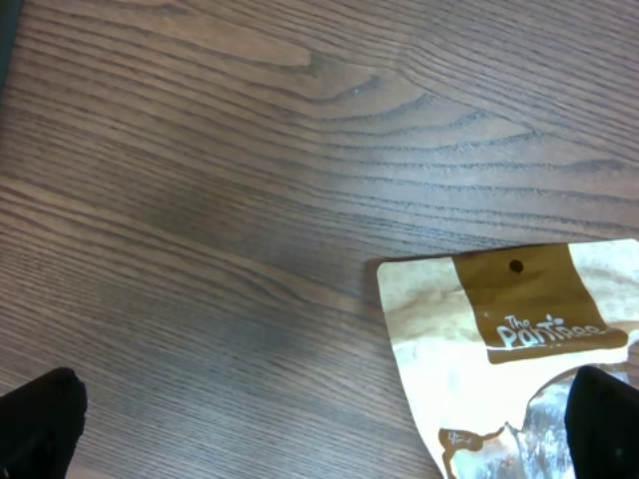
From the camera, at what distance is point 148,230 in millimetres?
252

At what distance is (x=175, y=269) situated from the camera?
255mm

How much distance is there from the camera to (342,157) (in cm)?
24.8

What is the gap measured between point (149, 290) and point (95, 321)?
3.9 centimetres

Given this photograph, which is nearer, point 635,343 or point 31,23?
point 31,23

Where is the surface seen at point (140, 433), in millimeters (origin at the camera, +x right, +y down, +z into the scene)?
(-112, 121, 267)

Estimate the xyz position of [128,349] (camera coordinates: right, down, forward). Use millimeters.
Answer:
(-117, 67, 261)

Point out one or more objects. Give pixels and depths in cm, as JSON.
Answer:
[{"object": "pouch", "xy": [511, 319], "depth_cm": 21.9}]

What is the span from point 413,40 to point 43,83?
211 millimetres

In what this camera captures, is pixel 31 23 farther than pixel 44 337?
No

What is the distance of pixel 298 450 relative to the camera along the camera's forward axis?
0.27 m

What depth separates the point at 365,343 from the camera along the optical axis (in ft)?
0.85

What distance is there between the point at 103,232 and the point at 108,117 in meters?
0.07

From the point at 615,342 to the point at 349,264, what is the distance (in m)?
0.14

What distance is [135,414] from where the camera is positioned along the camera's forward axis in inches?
10.45

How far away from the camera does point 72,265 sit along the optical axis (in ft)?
0.84

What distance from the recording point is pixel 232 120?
246 mm
